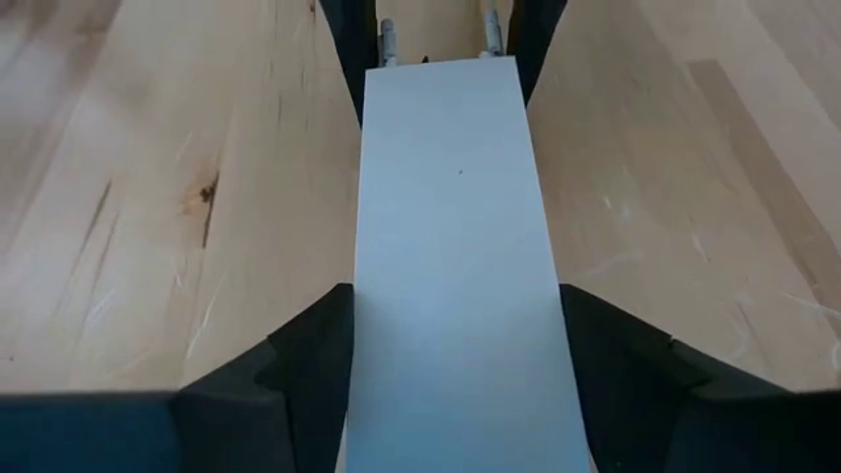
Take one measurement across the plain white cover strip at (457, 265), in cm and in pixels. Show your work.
Actual span ≈ 4.5 cm
Endpoints: (356, 265), (552, 265)
Span in the image = 552 - 356 = 196 px
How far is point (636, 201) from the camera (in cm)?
16.2
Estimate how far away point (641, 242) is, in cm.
15.4
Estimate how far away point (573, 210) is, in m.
0.163
